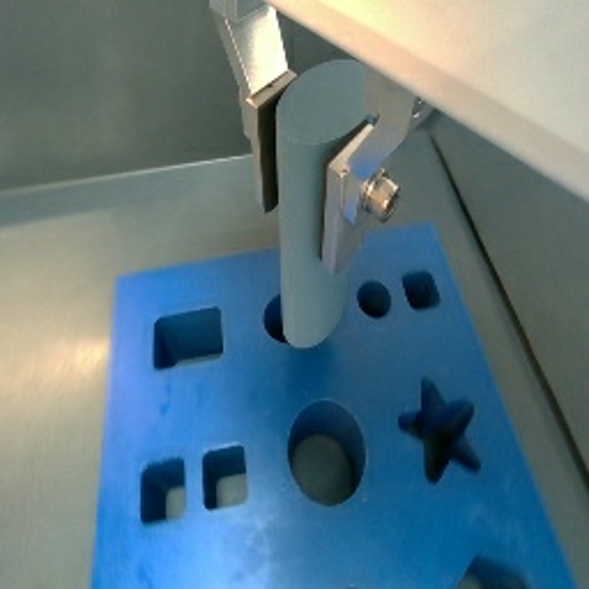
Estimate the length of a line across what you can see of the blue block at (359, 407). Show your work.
Physical size: about 22.7 cm
Edges: (109, 407), (500, 407)
Apparent size = 500 - 109 = 391 px
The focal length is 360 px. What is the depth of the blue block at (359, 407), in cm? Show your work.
Distance from the camera = focal length * physical size / apparent size = 360 * 22.7 / 391 = 20.9 cm
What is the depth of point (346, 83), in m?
0.131
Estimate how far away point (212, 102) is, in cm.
33.8
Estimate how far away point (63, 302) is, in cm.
29.3
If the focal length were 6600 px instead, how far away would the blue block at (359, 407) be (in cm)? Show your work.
Distance from the camera = focal length * physical size / apparent size = 6600 * 22.7 / 391 = 383.2 cm
